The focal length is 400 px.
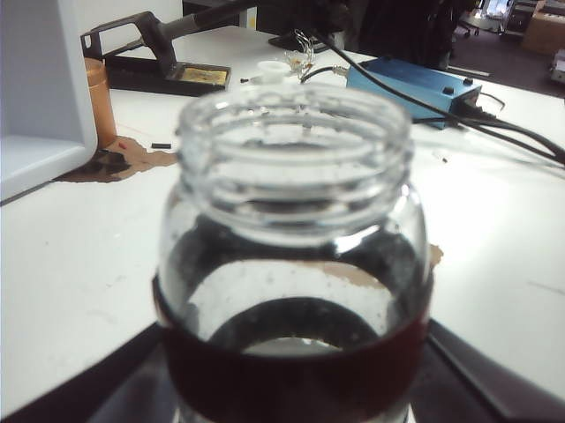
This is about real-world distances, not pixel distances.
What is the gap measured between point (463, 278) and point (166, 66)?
40.2cm

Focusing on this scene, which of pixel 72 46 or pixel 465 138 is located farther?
pixel 465 138

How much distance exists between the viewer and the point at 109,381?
71 millimetres

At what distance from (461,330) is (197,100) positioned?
0.34 m

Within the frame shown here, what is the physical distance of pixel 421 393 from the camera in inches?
3.49

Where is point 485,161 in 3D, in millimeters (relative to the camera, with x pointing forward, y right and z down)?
(417, 202, -53)

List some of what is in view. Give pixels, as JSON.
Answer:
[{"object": "glass", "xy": [296, 265]}]

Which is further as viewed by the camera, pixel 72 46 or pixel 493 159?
pixel 493 159

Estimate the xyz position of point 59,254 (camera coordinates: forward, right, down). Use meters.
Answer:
(0.253, -0.145, 0.026)

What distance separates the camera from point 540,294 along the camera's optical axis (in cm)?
27.1

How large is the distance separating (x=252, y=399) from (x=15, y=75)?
290 millimetres

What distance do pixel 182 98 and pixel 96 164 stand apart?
153 mm

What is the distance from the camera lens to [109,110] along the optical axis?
349 mm

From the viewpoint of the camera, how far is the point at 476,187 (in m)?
0.37

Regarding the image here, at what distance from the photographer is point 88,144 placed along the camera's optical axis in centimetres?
31.4

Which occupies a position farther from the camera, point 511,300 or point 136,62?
point 136,62

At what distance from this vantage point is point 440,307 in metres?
0.25

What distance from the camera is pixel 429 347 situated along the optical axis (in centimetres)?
8.6
